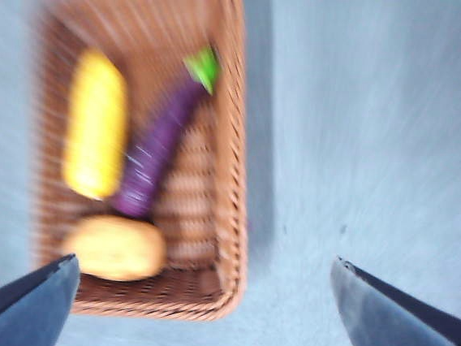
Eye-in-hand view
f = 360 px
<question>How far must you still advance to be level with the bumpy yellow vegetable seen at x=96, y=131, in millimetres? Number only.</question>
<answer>217</answer>
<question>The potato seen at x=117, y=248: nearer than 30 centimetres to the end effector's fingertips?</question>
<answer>yes</answer>
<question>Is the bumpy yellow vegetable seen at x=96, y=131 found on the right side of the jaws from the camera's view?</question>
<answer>no</answer>
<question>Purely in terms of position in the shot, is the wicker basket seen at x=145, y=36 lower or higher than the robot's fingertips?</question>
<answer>higher</answer>
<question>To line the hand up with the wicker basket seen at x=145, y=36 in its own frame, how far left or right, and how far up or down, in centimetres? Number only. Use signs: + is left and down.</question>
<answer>(6.6, -8.7)</answer>
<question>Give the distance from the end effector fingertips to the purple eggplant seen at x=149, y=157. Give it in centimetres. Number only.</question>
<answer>20.4</answer>
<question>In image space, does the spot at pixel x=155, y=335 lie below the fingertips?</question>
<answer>yes</answer>
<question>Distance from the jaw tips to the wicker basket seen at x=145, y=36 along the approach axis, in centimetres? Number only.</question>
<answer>28.5</answer>
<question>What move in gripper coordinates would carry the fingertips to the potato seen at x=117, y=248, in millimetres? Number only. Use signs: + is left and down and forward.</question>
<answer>(79, 80, 153)</answer>
